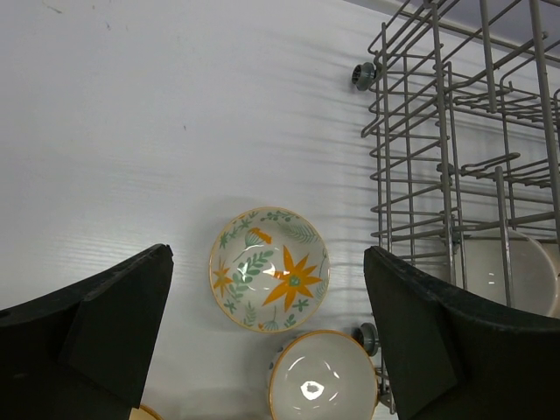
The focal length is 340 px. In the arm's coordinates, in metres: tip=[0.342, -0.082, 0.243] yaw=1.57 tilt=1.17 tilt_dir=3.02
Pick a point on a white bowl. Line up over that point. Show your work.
White bowl: pixel (322, 387)
Going straight down, the gripper lands at: (219, 281)
Gap right in the picture: about 0.117 m
Gap up in the picture: about -0.106 m
Picture right, in the arm's axes = (cos(yaw), sin(yaw)) = (cos(1.57), sin(1.57)) = (0.001, 1.000)
Picture up, in the arm's axes = (-sin(yaw), cos(yaw)) = (-1.000, 0.001)
Move = gap right * picture right + gap up * picture up = 0.117 * (0.001, 1.000) + (-0.106) * (-1.000, 0.001) = (0.106, 0.117) m
Goal = tip + move = (0.342, -0.082) + (0.106, 0.117) = (0.448, 0.035) m
Distance to move = sqrt(0.106^2 + 0.117^2) = 0.158 m
Lined up already (within 0.02 m)? 0.158 >= 0.02, so no
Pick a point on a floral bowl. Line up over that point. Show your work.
Floral bowl: pixel (269, 281)
Going straight down, the gripper lands at: (219, 281)
Gap right in the picture: about 0.059 m
Gap up in the picture: about 0.004 m
Picture right, in the arm's axes = (cos(yaw), sin(yaw)) = (cos(1.57), sin(1.57)) = (0.001, 1.000)
Picture up, in the arm's axes = (-sin(yaw), cos(yaw)) = (-1.000, 0.001)
Move = gap right * picture right + gap up * picture up = 0.059 * (0.001, 1.000) + 0.004 * (-1.000, 0.001) = (-0.004, 0.059) m
Goal = tip + move = (0.342, -0.082) + (-0.004, 0.059) = (0.338, -0.023) m
Distance to move = sqrt((-0.004)^2 + 0.059^2) = 0.059 m
Lined up already (within 0.02 m)? 0.059 >= 0.02, so no
